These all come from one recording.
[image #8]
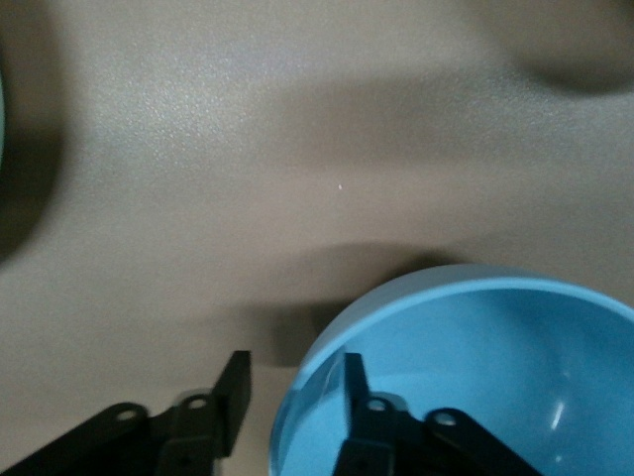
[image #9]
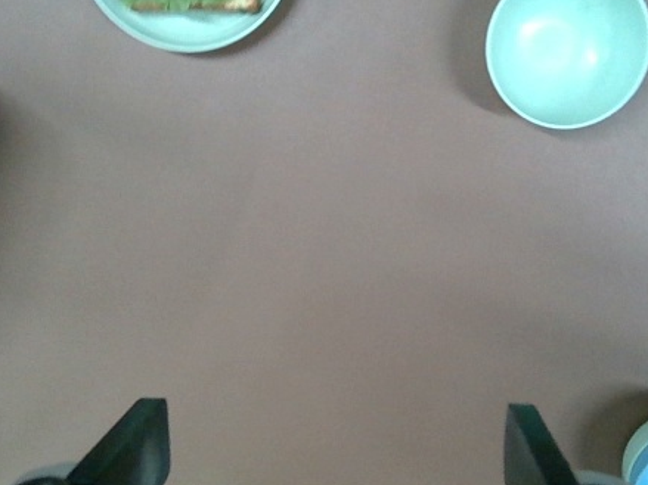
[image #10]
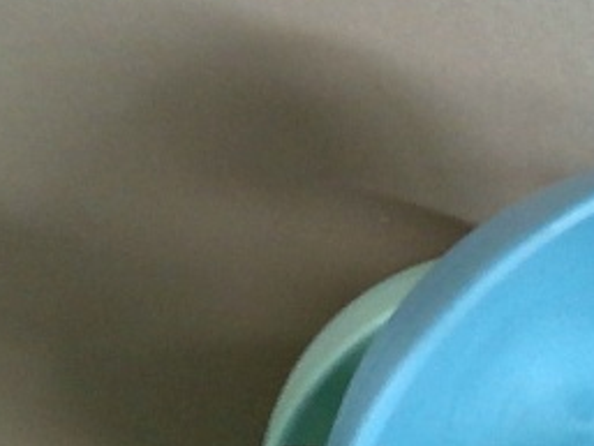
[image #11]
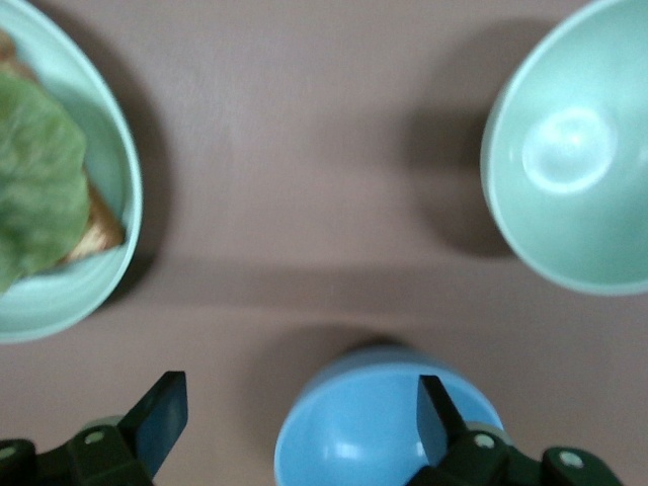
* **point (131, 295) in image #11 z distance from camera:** 25.7 centimeters.
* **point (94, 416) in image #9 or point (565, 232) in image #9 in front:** Point (565, 232) in image #9.
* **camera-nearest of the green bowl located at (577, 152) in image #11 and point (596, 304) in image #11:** The green bowl located at (577, 152) in image #11.
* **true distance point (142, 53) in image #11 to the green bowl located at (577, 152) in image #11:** 24.6 centimeters.
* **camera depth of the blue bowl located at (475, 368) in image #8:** 16.6 centimeters.
